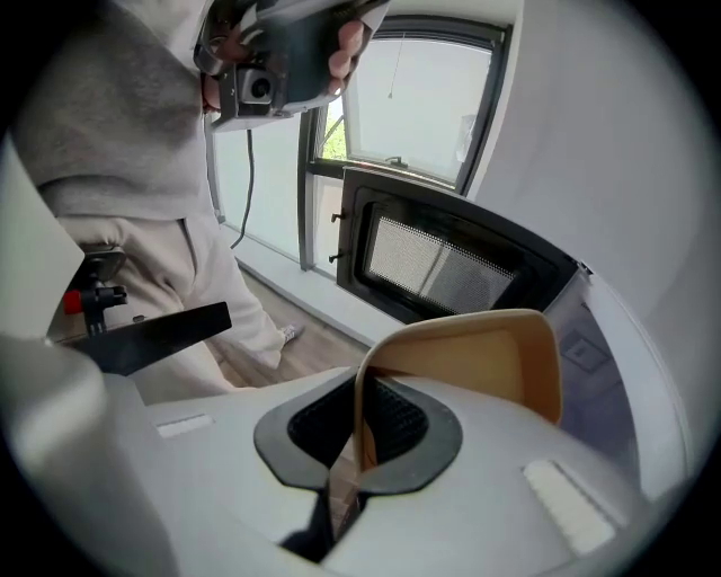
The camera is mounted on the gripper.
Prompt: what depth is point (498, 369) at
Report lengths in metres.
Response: 0.127 m

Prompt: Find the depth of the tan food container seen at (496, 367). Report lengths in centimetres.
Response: 12.6 cm

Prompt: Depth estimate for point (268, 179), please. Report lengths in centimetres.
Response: 113.7 cm

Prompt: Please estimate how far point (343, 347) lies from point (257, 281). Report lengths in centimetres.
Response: 94.3 cm

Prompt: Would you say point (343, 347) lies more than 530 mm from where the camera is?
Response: Yes

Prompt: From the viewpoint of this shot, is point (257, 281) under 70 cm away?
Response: No

